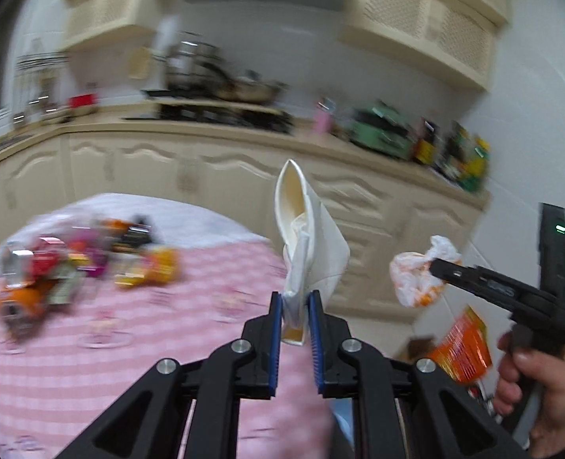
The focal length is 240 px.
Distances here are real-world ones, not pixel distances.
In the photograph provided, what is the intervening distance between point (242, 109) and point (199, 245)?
2.981ft

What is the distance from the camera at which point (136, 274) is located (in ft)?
0.796

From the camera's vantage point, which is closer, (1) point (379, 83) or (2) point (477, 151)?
(2) point (477, 151)

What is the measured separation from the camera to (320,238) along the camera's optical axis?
14.0cm

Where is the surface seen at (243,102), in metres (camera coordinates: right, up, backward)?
(-0.168, 0.527, -0.902)

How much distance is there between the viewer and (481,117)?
31.21 inches

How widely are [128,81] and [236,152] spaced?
47.81 inches

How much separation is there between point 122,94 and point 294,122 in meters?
1.233

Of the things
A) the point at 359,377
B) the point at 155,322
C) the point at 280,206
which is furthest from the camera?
the point at 155,322

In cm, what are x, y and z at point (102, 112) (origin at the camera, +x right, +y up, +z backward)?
(-132.0, 86.1, -125.8)

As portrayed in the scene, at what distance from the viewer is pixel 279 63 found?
109.9 cm

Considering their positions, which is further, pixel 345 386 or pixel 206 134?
pixel 206 134

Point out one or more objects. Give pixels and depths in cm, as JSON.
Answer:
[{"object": "orange packet", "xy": [463, 346], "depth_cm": 65.7}, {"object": "pink checked table", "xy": [134, 348], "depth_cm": 18.0}, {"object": "crushed white paper cup", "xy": [310, 230], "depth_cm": 13.0}, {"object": "cluttered counter", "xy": [389, 132], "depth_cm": 81.9}]

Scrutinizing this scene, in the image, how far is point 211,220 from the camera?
397mm

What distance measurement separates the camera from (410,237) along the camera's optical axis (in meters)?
0.901

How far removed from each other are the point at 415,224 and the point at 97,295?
99.9cm

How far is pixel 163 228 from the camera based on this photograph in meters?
0.352

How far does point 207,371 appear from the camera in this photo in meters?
0.062
